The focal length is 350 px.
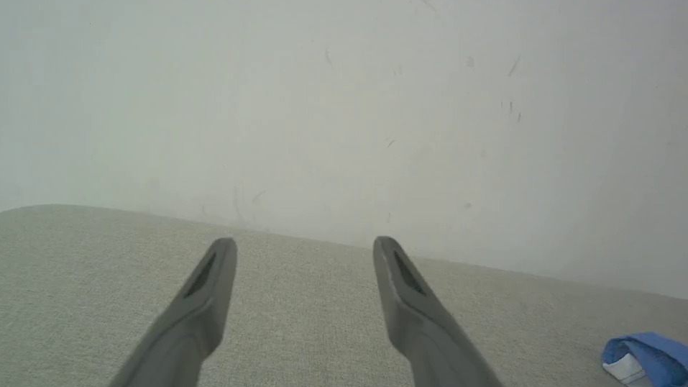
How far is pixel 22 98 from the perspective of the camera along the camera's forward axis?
0.546 meters

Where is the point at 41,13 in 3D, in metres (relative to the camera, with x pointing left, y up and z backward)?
(0.453, 0.273, -0.500)

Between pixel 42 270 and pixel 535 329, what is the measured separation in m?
0.493

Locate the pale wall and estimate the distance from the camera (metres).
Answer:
[320, 76], 0.540 metres

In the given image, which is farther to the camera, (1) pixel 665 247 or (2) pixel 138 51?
(1) pixel 665 247

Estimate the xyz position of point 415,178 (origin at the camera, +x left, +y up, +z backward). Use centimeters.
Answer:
(-11.9, 2.4, -60.0)

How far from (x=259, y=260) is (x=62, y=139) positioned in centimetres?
45.9

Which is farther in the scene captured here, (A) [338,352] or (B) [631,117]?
(B) [631,117]

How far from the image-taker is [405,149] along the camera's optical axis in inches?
22.91

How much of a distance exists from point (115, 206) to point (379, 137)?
491 millimetres

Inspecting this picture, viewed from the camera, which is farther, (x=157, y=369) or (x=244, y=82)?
(x=244, y=82)

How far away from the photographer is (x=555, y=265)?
66.1 centimetres

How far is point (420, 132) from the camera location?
0.573m

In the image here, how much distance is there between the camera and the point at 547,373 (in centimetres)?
29.8

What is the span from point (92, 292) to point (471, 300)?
1.252 feet

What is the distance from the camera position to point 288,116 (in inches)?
22.15

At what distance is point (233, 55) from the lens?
52.8cm

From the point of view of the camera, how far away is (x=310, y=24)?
515 millimetres
